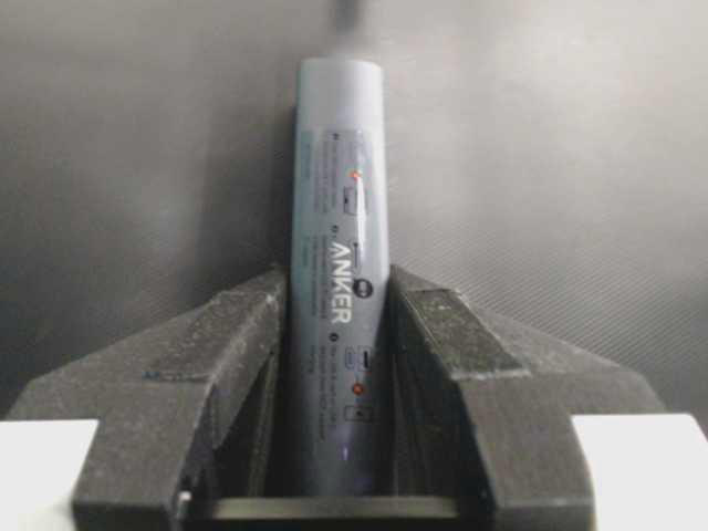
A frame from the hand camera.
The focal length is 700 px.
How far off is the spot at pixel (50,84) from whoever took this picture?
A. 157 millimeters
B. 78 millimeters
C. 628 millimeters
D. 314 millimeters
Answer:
A. 157 millimeters
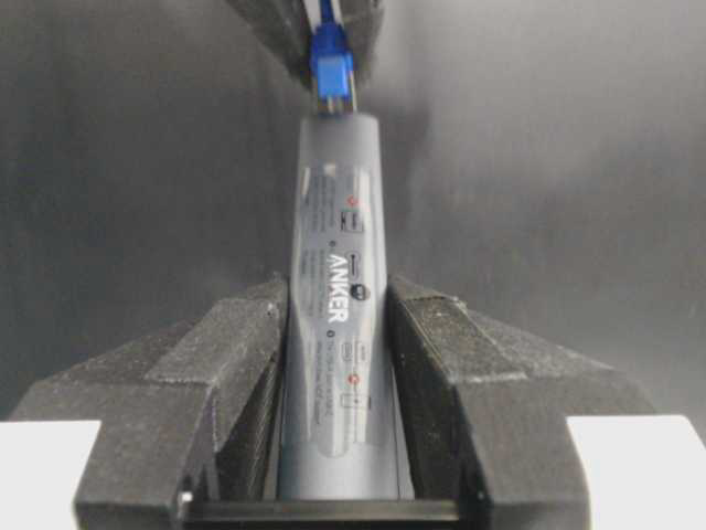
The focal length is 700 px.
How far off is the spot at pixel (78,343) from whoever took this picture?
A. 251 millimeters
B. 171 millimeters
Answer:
A. 251 millimeters
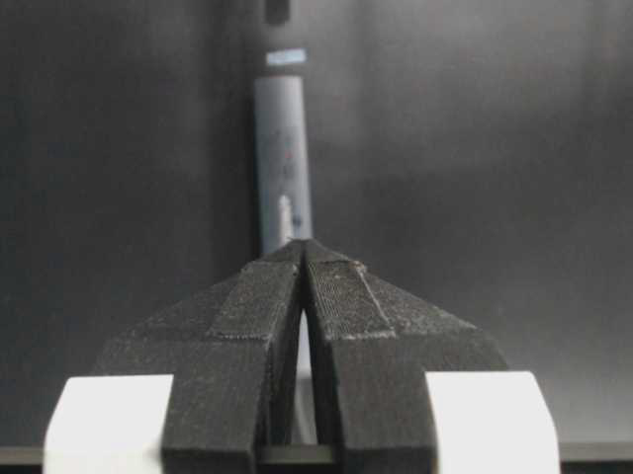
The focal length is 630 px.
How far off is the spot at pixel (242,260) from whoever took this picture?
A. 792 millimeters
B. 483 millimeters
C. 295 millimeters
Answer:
C. 295 millimeters
